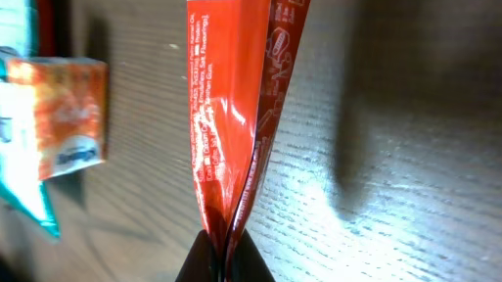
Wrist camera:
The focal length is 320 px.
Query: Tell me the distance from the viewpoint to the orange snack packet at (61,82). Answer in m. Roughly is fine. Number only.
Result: 0.19
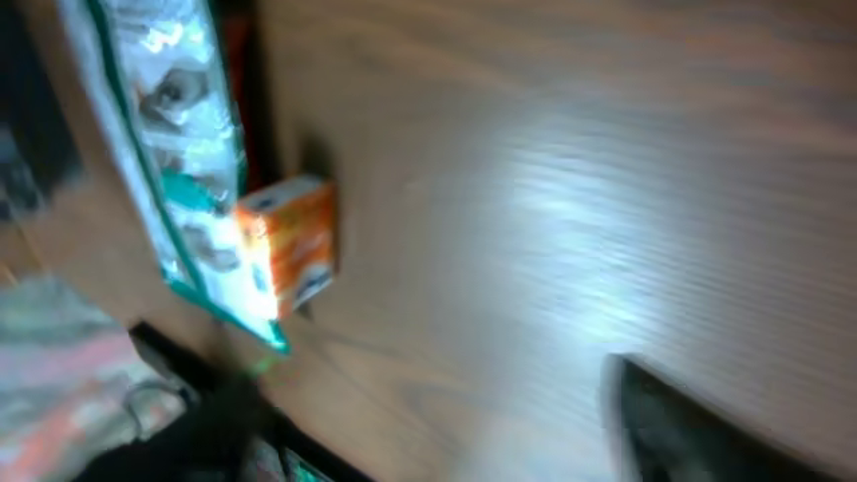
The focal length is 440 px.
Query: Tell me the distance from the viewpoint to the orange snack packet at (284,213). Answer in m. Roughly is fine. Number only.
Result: 0.24
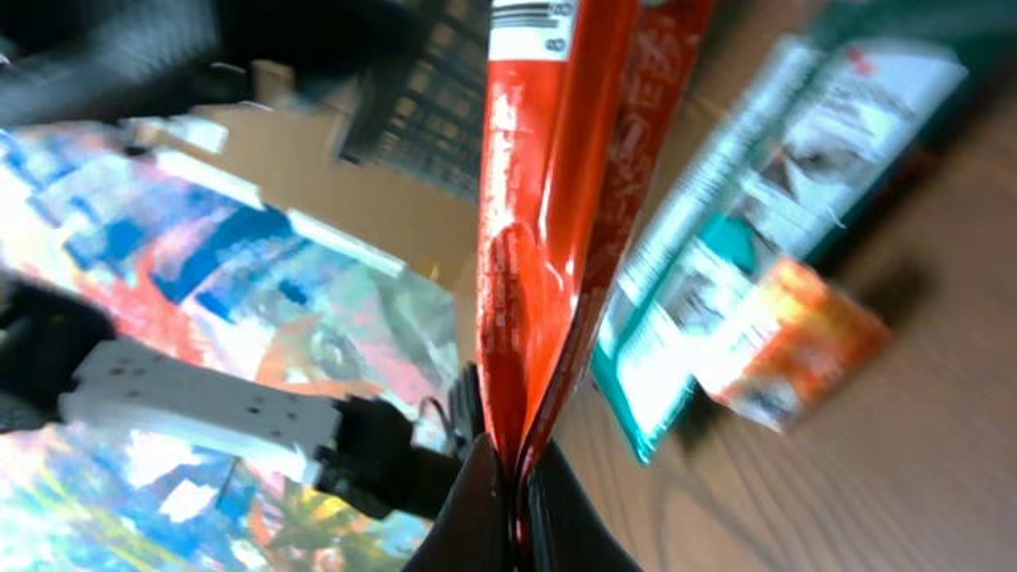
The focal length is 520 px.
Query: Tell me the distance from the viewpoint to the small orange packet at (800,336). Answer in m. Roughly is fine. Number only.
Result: 0.23
